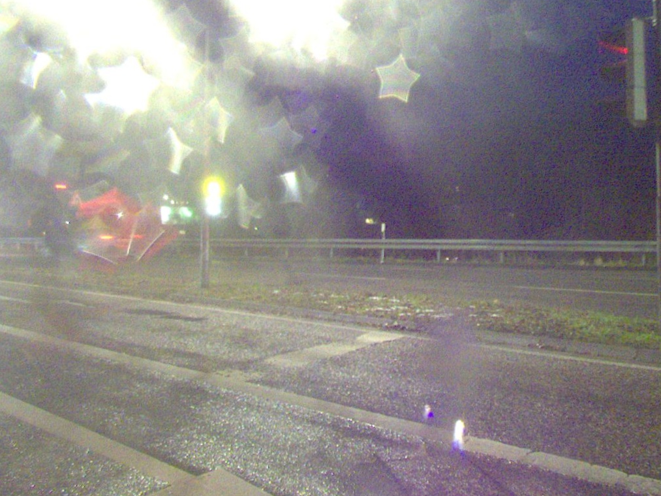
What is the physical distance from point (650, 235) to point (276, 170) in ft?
94.3

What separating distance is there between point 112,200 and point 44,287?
64.3 feet

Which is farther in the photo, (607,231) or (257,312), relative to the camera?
(607,231)

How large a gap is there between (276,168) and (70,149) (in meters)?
16.2

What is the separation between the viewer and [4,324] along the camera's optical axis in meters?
9.32

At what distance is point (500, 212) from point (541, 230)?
3001mm

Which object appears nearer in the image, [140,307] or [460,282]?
[140,307]

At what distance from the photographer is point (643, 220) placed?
23231mm

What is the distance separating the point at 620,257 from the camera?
20.6m

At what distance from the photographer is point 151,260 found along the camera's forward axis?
2414 centimetres

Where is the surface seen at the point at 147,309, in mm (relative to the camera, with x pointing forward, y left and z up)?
(10447, 2887, -938)

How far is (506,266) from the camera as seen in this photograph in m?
19.5

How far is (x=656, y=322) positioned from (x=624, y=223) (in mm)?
17791

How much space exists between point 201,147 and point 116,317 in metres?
3.96

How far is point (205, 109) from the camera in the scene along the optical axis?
12.2m

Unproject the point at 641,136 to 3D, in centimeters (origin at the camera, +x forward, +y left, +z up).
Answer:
(710, -344, 121)

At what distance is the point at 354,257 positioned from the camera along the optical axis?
22.8 metres

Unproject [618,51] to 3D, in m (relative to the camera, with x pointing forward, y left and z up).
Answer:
(7.27, -3.30, 2.19)

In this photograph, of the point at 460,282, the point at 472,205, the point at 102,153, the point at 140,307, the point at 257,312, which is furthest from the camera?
the point at 102,153

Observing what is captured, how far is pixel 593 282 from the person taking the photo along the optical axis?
13652 millimetres

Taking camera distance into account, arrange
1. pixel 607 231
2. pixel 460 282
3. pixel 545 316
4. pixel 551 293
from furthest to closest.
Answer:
pixel 607 231 > pixel 460 282 > pixel 551 293 > pixel 545 316

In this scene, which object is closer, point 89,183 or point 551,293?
point 551,293

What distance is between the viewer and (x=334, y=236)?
2669 centimetres
